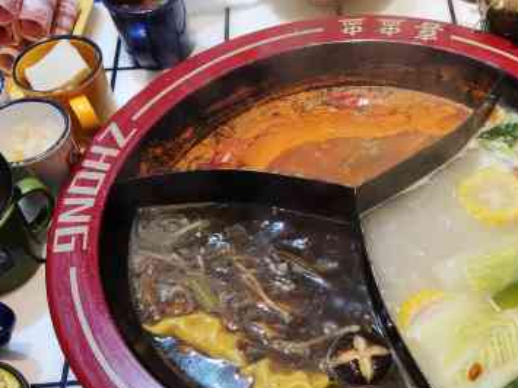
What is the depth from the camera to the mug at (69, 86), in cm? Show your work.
Edges: (24, 50), (107, 119)
Actual size across the line of sight ≈ 9.4 cm
Size in pixels = sqrt((107 - 24)^2 + (119 - 50)^2) = 108 px
Focal length ≈ 740 px
Distance = focal length * actual size / size in pixels = 740 * 9.4 / 108 = 64.4 cm
